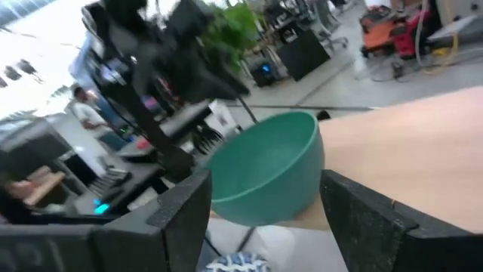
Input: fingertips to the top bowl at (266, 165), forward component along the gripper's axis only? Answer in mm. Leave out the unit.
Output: 191
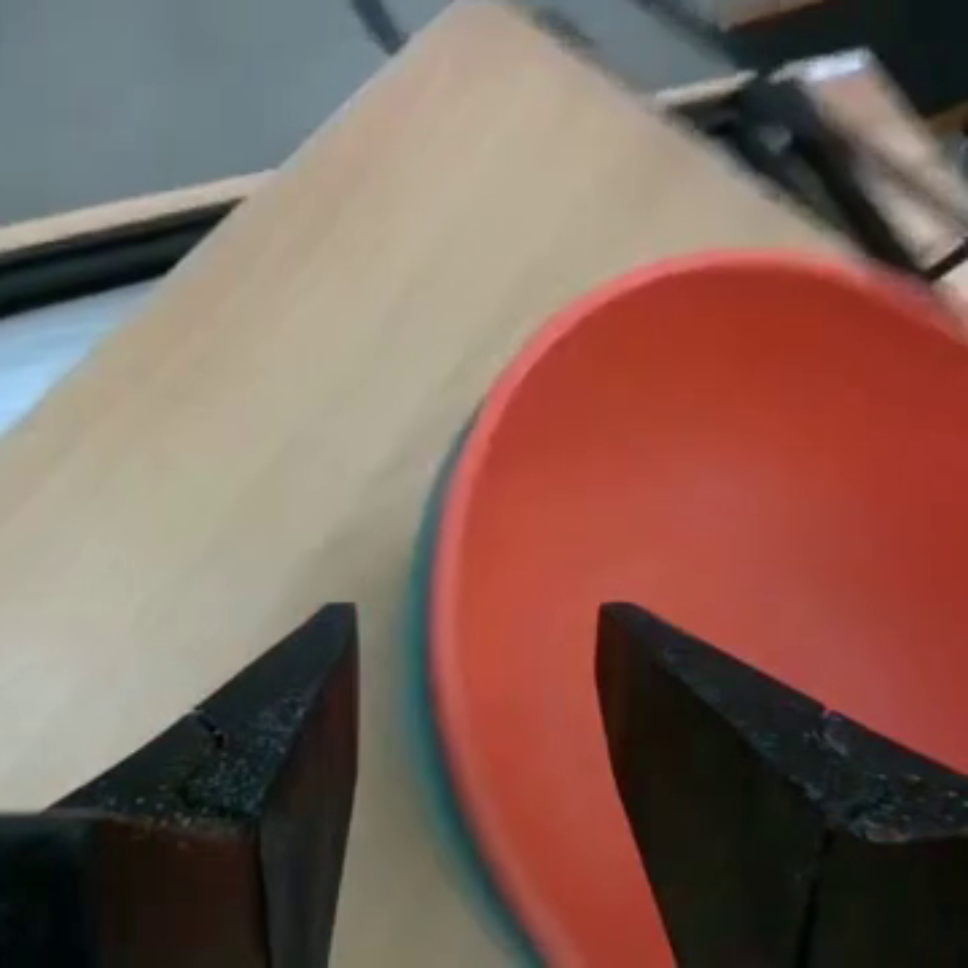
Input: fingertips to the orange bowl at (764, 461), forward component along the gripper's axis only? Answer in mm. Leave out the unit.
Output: 130
